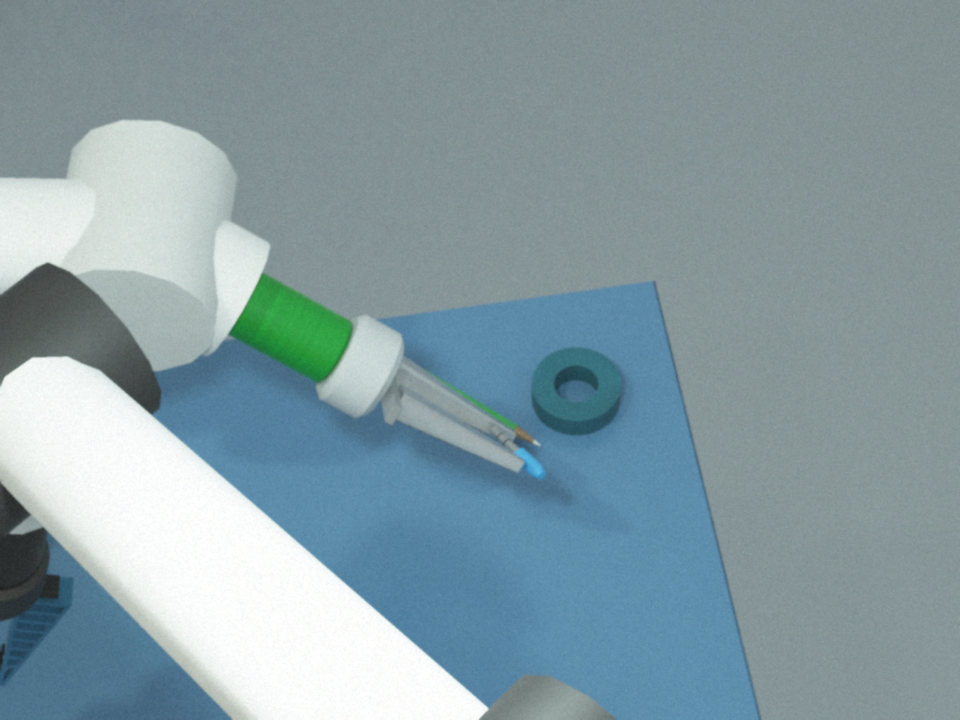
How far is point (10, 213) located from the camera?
1529mm

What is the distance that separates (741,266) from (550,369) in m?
1.23

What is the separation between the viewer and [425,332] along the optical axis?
6.113 feet

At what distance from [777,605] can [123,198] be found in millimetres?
1371

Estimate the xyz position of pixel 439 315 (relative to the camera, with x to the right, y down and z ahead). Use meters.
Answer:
(-0.030, -0.033, 1.872)

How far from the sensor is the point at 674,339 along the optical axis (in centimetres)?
295.5

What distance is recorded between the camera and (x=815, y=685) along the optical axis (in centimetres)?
269.1

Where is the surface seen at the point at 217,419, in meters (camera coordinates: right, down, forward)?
(-0.191, 0.043, 1.823)

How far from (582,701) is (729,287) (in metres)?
2.06

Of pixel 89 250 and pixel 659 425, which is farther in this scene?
pixel 659 425

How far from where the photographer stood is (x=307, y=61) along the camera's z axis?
3218 millimetres

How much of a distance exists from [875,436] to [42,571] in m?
1.60

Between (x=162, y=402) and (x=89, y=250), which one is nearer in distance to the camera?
(x=89, y=250)

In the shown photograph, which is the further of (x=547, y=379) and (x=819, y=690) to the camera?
(x=819, y=690)

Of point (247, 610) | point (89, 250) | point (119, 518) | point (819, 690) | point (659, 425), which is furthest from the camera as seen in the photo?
point (819, 690)

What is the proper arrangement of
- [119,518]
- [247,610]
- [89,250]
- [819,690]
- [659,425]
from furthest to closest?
1. [819,690]
2. [659,425]
3. [89,250]
4. [119,518]
5. [247,610]

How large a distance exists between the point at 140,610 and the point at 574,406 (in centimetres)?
69.6

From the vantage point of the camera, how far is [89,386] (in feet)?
4.13

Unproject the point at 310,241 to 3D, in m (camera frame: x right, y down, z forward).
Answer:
(-0.206, -0.144, 3.051)

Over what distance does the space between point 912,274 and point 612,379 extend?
1267 mm

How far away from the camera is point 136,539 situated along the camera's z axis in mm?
1150

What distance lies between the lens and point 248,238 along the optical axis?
158.8 centimetres

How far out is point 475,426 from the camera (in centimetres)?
167.7
